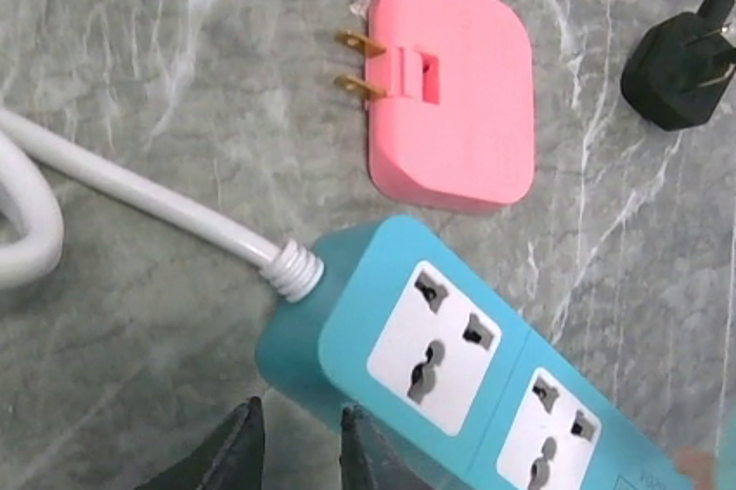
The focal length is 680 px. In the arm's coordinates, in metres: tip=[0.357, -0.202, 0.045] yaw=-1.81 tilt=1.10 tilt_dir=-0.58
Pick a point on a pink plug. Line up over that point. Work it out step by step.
Pink plug: at (447, 89)
Where the gripper would land: (241, 420)
Gap right in the picture: about 0.054 m
Gap up in the picture: about 0.095 m
Picture right, in the arm's axes = (cos(yaw), sin(yaw)) = (cos(-1.81), sin(-1.81)) = (-0.237, -0.972)
Picture up, in the arm's axes = (-sin(yaw), cos(yaw)) = (0.972, -0.237)
Move = gap right * picture right + gap up * picture up = 0.054 * (-0.237, -0.972) + 0.095 * (0.972, -0.237) = (0.080, -0.075) m
Goal = tip + move = (0.357, -0.202) + (0.080, -0.075) = (0.437, -0.277) m
Distance to move = sqrt(0.080^2 + (-0.075)^2) = 0.110 m
Lined up before the move (within 0.02 m)? 0.110 >= 0.02, so no
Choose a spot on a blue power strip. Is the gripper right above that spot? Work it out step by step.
Blue power strip: at (402, 335)
Where the gripper would land: (241, 420)
Gap right in the picture: about 0.028 m
Gap up in the picture: about 0.021 m
Picture right, in the arm's axes = (cos(yaw), sin(yaw)) = (cos(-1.81), sin(-1.81)) = (-0.237, -0.972)
Picture up, in the arm's axes = (-sin(yaw), cos(yaw)) = (0.972, -0.237)
Move = gap right * picture right + gap up * picture up = 0.028 * (-0.237, -0.972) + 0.021 * (0.972, -0.237) = (0.014, -0.032) m
Goal = tip + move = (0.357, -0.202) + (0.014, -0.032) = (0.371, -0.234) m
Distance to move = sqrt(0.014^2 + (-0.032)^2) = 0.035 m
Lined up (within 0.02 m)? 0.035 >= 0.02, so no
